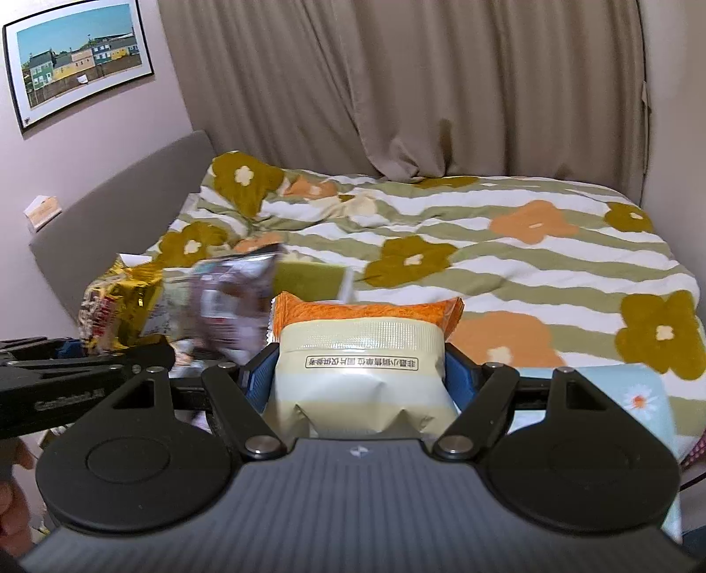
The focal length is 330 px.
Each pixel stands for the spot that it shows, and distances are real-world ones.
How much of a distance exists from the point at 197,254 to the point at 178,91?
1.05 metres

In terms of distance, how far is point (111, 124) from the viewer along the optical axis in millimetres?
1030

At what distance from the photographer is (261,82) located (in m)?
1.29

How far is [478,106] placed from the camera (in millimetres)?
1098

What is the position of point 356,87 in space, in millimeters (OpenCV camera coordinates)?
(-5, -720, 1115)

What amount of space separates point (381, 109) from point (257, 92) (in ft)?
2.04

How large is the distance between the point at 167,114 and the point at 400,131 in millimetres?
1173

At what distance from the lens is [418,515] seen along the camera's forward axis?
4.0 cm

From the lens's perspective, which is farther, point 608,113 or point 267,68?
point 267,68

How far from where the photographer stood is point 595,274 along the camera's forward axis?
676mm

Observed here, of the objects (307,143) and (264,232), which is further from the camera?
(307,143)

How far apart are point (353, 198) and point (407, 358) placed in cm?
108.5

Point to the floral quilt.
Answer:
(530, 265)

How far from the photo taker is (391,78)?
111.1 cm

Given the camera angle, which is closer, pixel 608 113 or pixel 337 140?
pixel 608 113

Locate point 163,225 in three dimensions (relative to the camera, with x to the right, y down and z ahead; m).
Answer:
(-0.846, -0.215, 1.234)

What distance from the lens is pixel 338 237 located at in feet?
3.42

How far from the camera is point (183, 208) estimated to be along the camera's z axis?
1326 millimetres
